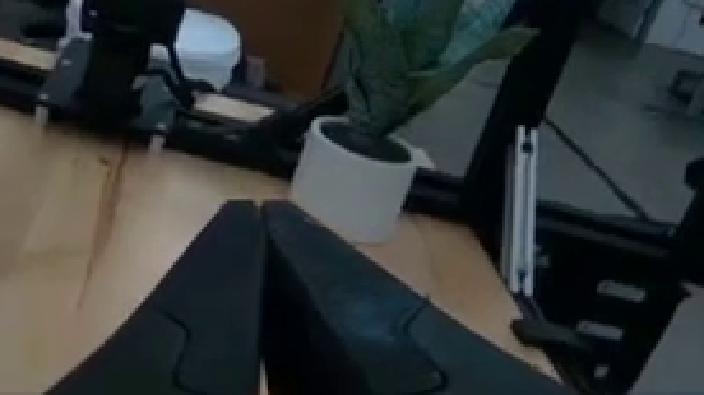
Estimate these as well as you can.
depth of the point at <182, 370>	63 millimeters.
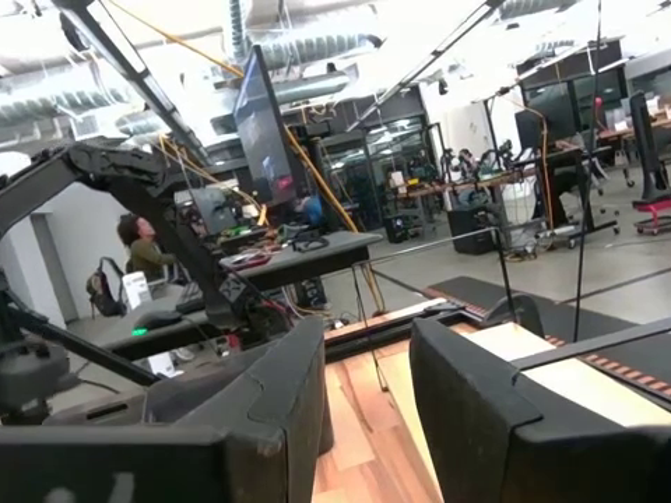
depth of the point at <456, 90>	4974 millimeters.
